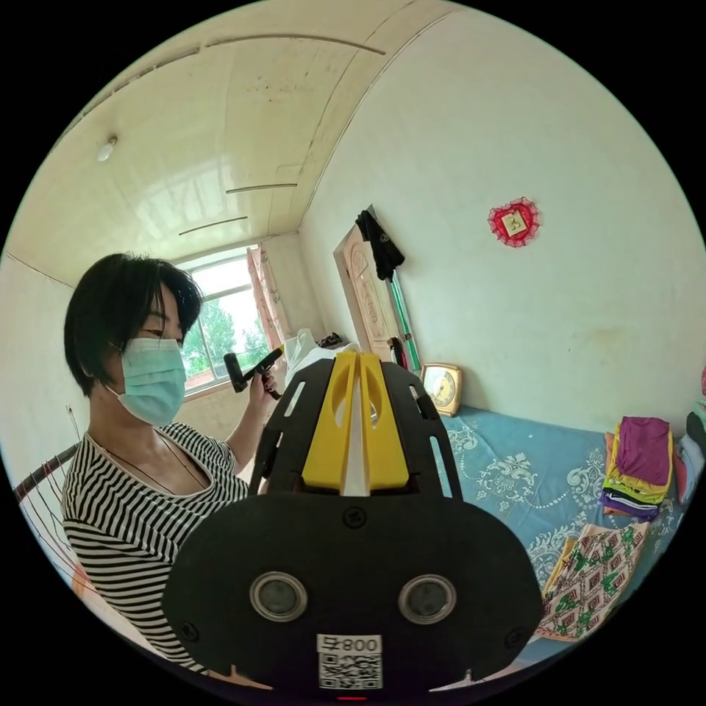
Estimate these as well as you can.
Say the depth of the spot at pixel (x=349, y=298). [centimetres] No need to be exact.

261 cm or so.

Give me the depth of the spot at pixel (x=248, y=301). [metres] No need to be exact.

3.38 m.

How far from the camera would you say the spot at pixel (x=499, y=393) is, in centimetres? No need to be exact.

I'd say 112 cm.

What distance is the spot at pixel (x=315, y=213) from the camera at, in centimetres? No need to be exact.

It's 263 cm away.

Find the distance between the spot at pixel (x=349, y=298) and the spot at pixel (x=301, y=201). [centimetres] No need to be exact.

Close to 180 cm.

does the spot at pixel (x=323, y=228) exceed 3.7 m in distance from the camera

nope

